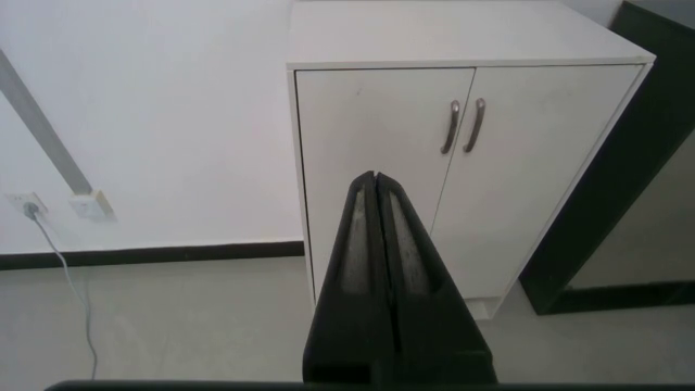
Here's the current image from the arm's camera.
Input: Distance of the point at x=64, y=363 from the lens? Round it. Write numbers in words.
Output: Ninety-eight centimetres.
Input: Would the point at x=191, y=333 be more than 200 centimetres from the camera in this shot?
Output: No.
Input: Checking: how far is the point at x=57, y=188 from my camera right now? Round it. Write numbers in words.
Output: Ninety-five centimetres.
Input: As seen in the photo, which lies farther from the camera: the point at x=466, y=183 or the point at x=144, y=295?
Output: The point at x=144, y=295.
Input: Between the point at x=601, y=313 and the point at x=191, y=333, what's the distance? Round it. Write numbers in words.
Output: One hundred twenty-seven centimetres.
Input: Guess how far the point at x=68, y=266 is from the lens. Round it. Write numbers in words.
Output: One hundred seventeen centimetres.
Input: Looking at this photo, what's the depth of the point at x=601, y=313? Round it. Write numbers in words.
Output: One hundred thirteen centimetres.
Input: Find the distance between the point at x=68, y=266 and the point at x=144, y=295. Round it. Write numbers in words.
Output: Thirty centimetres.
